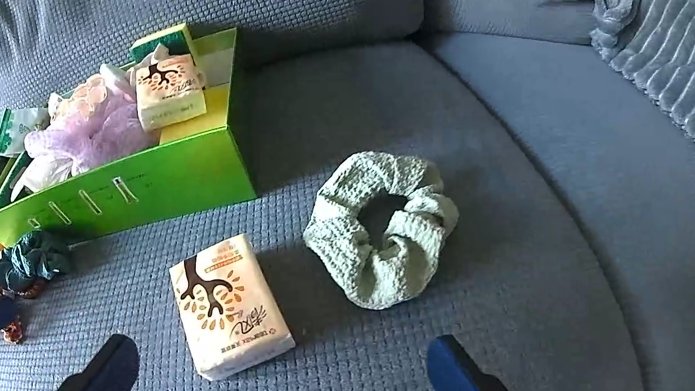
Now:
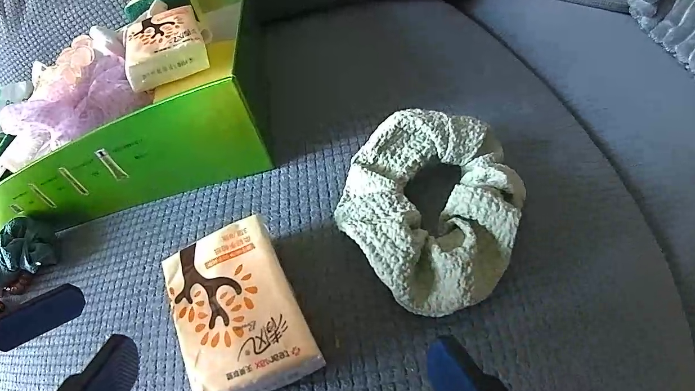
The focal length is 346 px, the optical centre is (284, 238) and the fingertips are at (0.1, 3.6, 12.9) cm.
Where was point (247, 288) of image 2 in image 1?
[237, 287]
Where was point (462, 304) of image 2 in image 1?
[397, 299]
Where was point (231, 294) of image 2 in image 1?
[224, 291]
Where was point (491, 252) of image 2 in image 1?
[420, 261]
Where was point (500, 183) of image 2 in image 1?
[432, 209]
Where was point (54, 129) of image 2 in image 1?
[76, 157]
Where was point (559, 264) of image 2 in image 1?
[485, 270]
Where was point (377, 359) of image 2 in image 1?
[335, 342]
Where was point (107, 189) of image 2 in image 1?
[118, 210]
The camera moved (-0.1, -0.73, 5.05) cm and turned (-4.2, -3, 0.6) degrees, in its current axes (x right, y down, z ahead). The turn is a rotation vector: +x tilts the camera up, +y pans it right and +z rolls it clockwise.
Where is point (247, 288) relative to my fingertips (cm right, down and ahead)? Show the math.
In image 1: (237, 287)
Lens distortion: small
Corrected for the turn = (237, 287) rotated by (4.2, 3, -0.6) degrees = (256, 262)
Disparity in y = 262 - 288 = -26 px
Pixels from centre = 262 - 238 = 24 px
Depth = (focal length * move down - pixels from centre * move ahead) / disparity = (346 * (-0.73) - 24 * 5.05) / (-26) = (-252.58 - 121.2) / (-26) = -373.78 / (-26) = 14.4 cm
Right of the camera = (x - centre x) * depth / focal length = (247 - 284) * 14.4 / 346 = -1.5 cm
Down from the camera = (y - centre y) * depth / focal length = (288 - 238) * 14.4 / 346 = 2.1 cm
Offset = (right, down, depth) - fingertips = (-1.5, 2.1, 14.4) - (0.1, 3.6, 12.9) = (-1.6, -1.5, 1.5) cm
If I closed now, would that point be between the fingertips? no
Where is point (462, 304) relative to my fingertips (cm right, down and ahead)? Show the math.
In image 1: (397, 299)
Lens distortion: too large to triangulate
Depth: about 12.2 cm
Right of the camera: about 7.0 cm
Down from the camera: about 2.6 cm
Offset = (right, down, depth) - fingertips = (7.0, 2.6, 12.2) - (0.1, 3.6, 12.9) = (6.9, -1.0, -0.7) cm
If I closed now, would that point be between the fingertips? no
